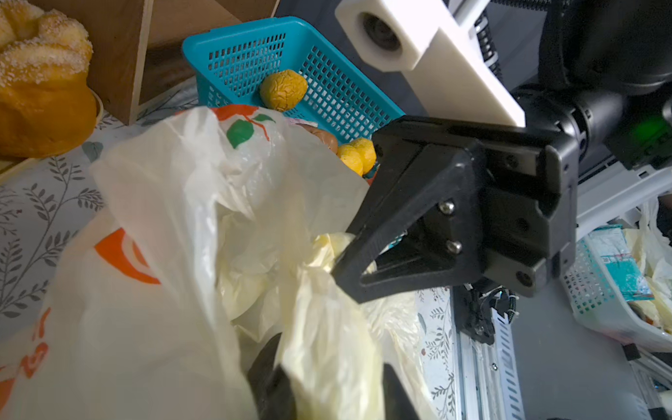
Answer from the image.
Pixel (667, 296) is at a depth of 69.3 centimeters.
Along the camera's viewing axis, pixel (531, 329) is 59.4 centimeters out.
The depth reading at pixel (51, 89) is 27.4 centimeters.
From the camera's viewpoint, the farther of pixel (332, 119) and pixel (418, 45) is pixel (332, 119).
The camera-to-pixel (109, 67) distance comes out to 33.9 centimeters.
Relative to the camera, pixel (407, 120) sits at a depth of 18.9 centimeters.
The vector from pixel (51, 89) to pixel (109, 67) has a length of 8.0 centimeters.
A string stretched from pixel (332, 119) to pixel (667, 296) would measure 77.7 centimeters.
